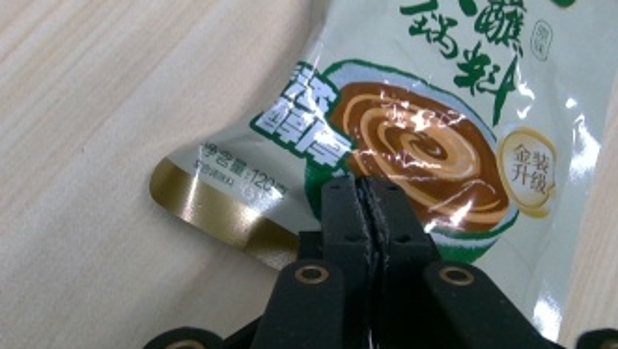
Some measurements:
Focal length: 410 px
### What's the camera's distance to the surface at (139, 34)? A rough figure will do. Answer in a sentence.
Measured from the camera, the surface at (139, 34) is 0.12 meters away.

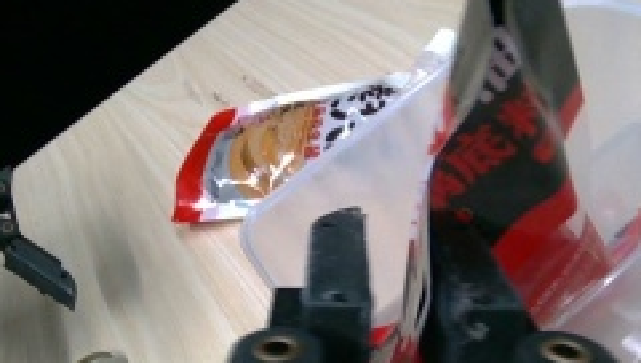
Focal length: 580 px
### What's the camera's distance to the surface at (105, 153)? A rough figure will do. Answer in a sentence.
Measured from the camera, the surface at (105, 153) is 0.43 meters away.

